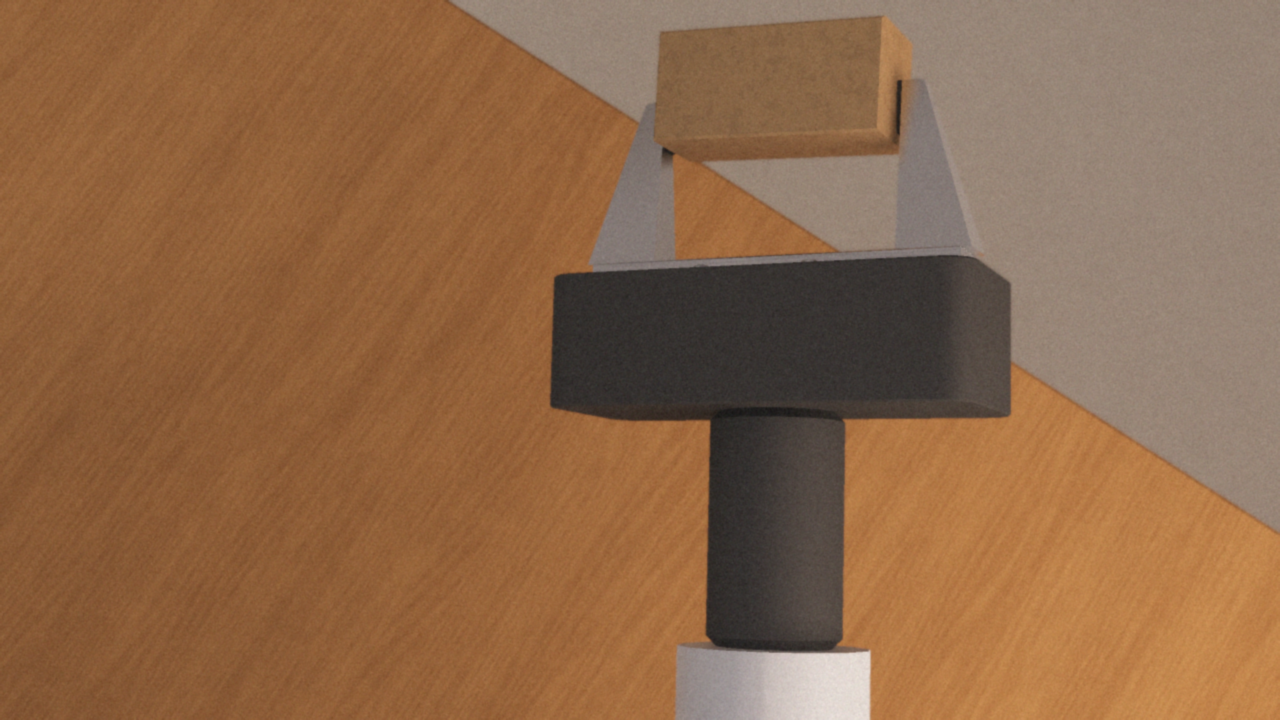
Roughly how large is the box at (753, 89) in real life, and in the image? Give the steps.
Actual size ~ 7.4 cm
Opposite edges: (656, 93), (896, 84)
Size in the image = sqrt((896 - 656)**2 + (93 - 84)**2) = 240 px
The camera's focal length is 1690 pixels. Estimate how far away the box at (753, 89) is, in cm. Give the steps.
Depth = focal length * actual size / size in the image = 1690 * 7.4 / 240 = 52.1 cm
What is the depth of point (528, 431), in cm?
71.7
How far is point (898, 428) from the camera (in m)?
0.731
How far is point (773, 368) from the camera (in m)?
0.485
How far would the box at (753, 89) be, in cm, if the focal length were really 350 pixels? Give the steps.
Depth = focal length * actual size / size in the image = 350 * 7.4 / 240 = 10.8 cm
